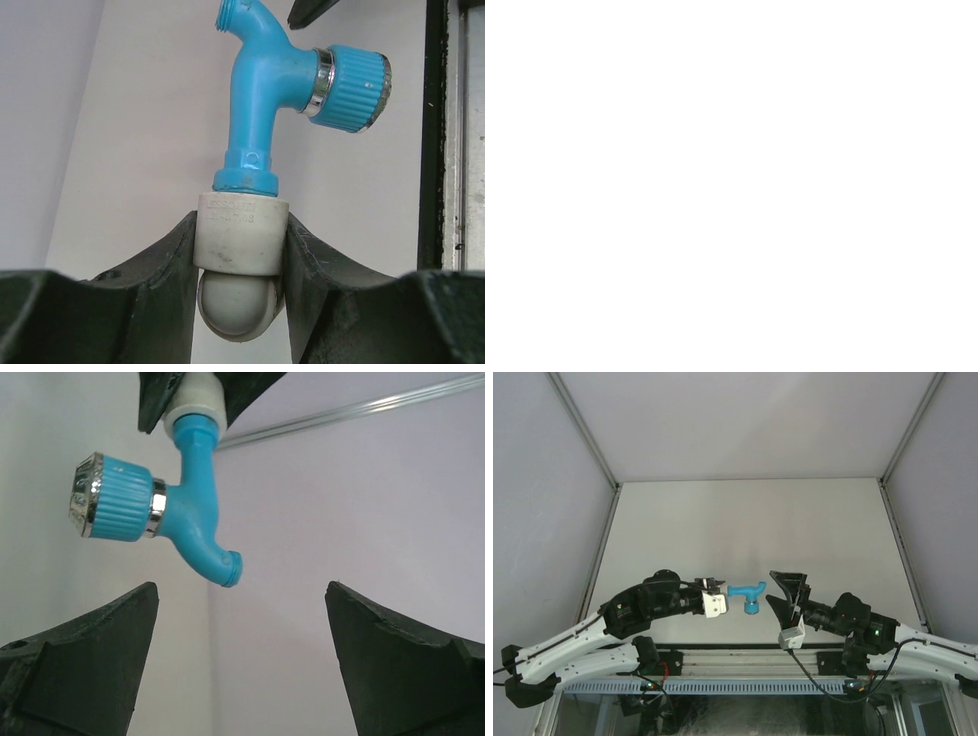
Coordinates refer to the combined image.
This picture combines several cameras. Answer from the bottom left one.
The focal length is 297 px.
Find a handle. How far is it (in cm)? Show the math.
Position in the image: (114, 497)
Edges: (72, 490), (152, 505)
Span in the image = √((152 − 72)² + (505 − 490)²) = 81 px
Real span ≈ 3.7 cm
Distance = focal length × real span ÷ span in the image = 297 × 3.7 ÷ 81 = 13.6 cm
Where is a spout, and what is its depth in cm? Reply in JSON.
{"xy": [227, 568], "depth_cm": 15.3}
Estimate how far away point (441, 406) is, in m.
0.813
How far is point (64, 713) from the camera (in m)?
0.072
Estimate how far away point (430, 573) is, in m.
0.698
